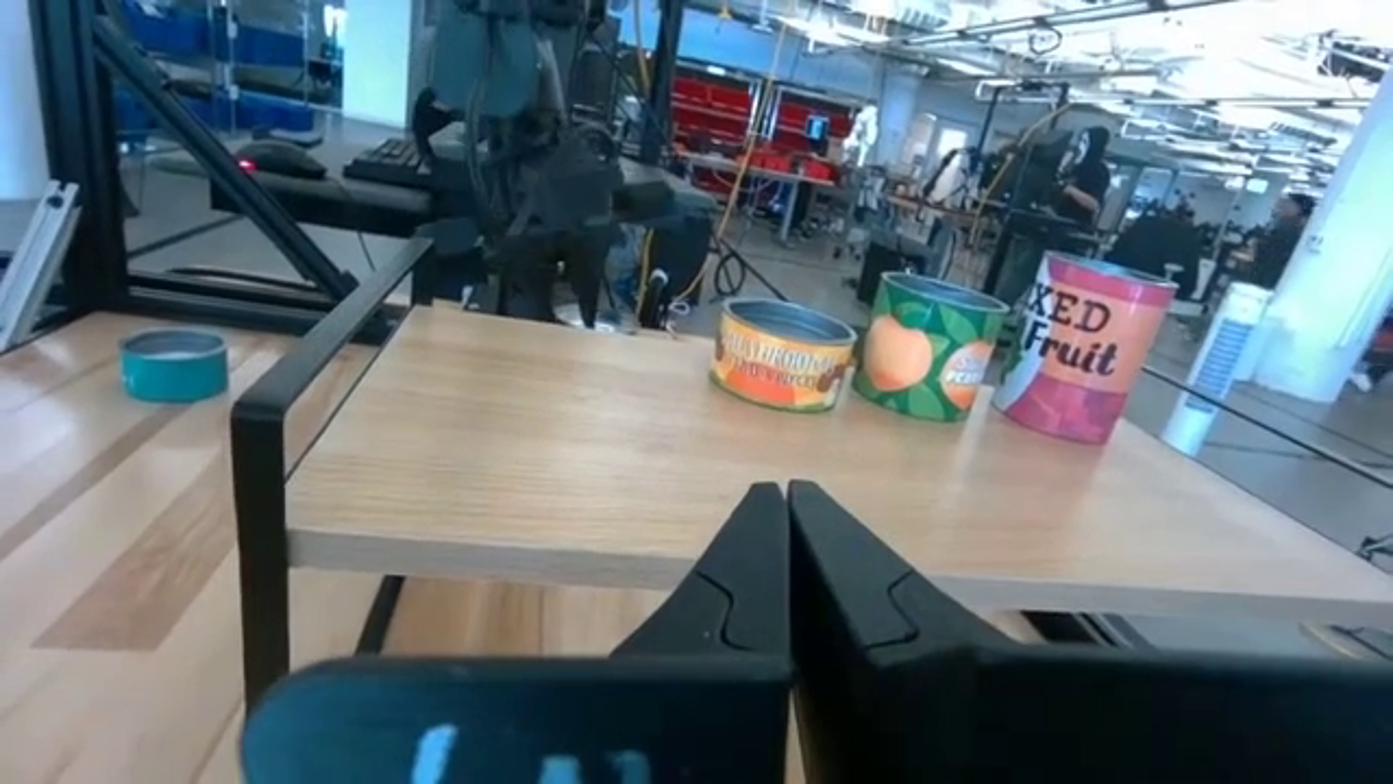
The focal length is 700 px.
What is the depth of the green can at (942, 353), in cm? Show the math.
Actual size ≈ 6.2 cm
Edges: (869, 329), (984, 367)
Size in the image = √((984 − 869)² + (367 − 329)²) = 121 px
Depth = focal length × actual size ÷ size in the image = 700 × 6.2 ÷ 121 = 35.9 cm
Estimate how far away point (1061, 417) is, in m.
0.373
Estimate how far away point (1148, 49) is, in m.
3.785
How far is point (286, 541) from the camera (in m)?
0.189
